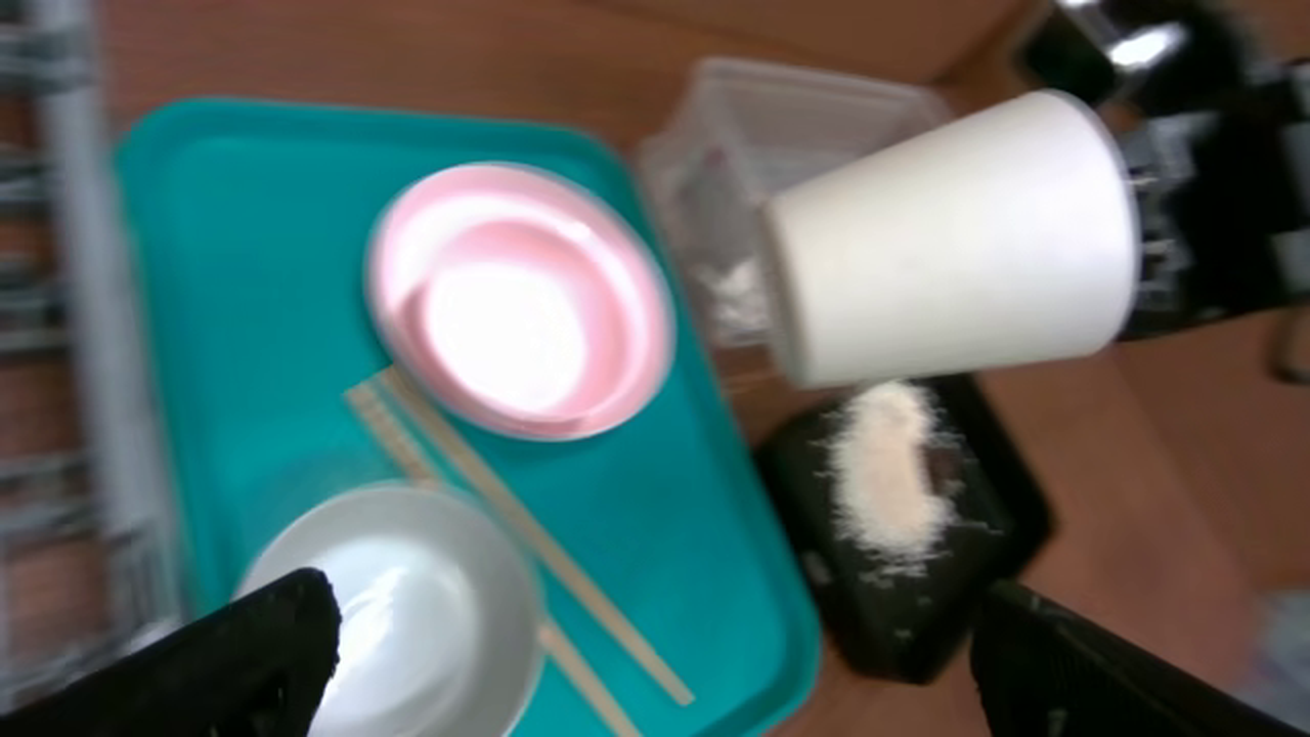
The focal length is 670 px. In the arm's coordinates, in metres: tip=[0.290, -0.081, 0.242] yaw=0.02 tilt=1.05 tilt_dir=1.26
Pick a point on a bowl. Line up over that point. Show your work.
Bowl: pixel (520, 306)
Going straight down, the gripper lands at: (363, 688)
Offset right in the image ≈ 0.046 m
Offset up in the image ≈ 0.212 m
Image right, in the arm's axes = (cos(yaw), sin(yaw)) = (cos(0.02), sin(0.02)) = (1.000, 0.020)
Image up, in the arm's axes = (-sin(yaw), cos(yaw)) = (-0.020, 1.000)
Move = offset right × image right + offset up × image up = 0.046 × (1.000, 0.020) + 0.212 × (-0.020, 1.000) = (0.042, 0.213) m
New position = tip + move = (0.290, -0.081) + (0.042, 0.213) = (0.332, 0.132) m
Distance to move = √(0.042² + 0.213²) = 0.217 m
Lined up before moving (within 0.02 m)? 0.217 ≥ 0.02, so no
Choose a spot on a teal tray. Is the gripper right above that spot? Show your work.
Teal tray: pixel (260, 181)
Going straight down, the gripper lands at: (363, 688)
Offset right in the image ≈ -0.104 m
Offset up in the image ≈ 0.243 m
Image right, in the arm's axes = (cos(yaw), sin(yaw)) = (cos(0.02), sin(0.02)) = (1.000, 0.020)
Image up, in the arm's axes = (-sin(yaw), cos(yaw)) = (-0.020, 1.000)
Move = offset right × image right + offset up × image up = -0.104 × (1.000, 0.020) + 0.243 × (-0.020, 1.000) = (-0.109, 0.241) m
New position = tip + move = (0.290, -0.081) + (-0.109, 0.241) = (0.181, 0.160) m
Distance to move = √((-0.109)² + 0.241²) = 0.265 m
Lined up (within 0.02 m)? 0.265 ≥ 0.02, so no
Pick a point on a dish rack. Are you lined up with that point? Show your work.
Dish rack: pixel (78, 492)
Going straight down, the gripper lands at: (363, 688)
Offset right in the image ≈ -0.120 m
Offset up in the image ≈ 0.063 m
Image right, in the arm's axes = (cos(yaw), sin(yaw)) = (cos(0.02), sin(0.02)) = (1.000, 0.020)
Image up, in the arm's axes = (-sin(yaw), cos(yaw)) = (-0.020, 1.000)
Move = offset right × image right + offset up × image up = -0.120 × (1.000, 0.020) + 0.063 × (-0.020, 1.000) = (-0.121, 0.061) m
New position = tip + move = (0.290, -0.081) + (-0.121, 0.061) = (0.169, -0.020) m
Distance to move = √((-0.121)² + 0.061²) = 0.136 m
Lined up (within 0.02 m)? 0.136 ≥ 0.02, so no
